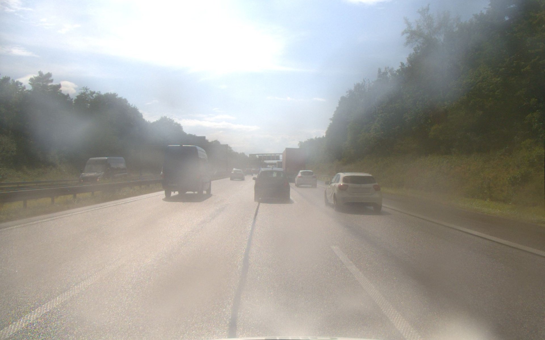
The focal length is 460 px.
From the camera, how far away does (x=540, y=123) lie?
25.6m

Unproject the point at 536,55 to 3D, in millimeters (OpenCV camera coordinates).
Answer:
(16311, -6663, 28746)

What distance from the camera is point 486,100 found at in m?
33.3

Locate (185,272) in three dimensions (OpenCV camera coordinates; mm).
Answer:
(-1342, 1474, 6749)

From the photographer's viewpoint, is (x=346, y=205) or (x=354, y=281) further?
(x=346, y=205)

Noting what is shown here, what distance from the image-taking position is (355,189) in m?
16.5

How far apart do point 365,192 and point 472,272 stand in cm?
966

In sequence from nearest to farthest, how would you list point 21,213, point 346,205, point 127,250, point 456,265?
point 456,265 → point 127,250 → point 21,213 → point 346,205

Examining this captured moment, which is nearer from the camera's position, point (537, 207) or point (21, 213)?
point (21, 213)

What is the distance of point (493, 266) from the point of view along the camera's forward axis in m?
7.38

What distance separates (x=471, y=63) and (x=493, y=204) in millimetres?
20514

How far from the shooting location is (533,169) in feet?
71.1

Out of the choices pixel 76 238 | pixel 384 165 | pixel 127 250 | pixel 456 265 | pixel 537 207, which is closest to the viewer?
pixel 456 265

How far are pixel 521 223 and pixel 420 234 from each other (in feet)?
15.0

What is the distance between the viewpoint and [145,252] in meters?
8.59

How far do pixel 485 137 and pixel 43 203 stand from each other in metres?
31.7

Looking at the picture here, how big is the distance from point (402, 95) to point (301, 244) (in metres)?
51.2

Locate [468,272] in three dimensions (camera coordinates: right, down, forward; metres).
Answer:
(2.90, 1.52, 6.95)

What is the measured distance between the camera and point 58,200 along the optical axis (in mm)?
18211

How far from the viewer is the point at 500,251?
8766mm

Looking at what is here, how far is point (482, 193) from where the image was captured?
24.4 m

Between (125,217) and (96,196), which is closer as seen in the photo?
(125,217)

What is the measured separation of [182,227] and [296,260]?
4.78 meters
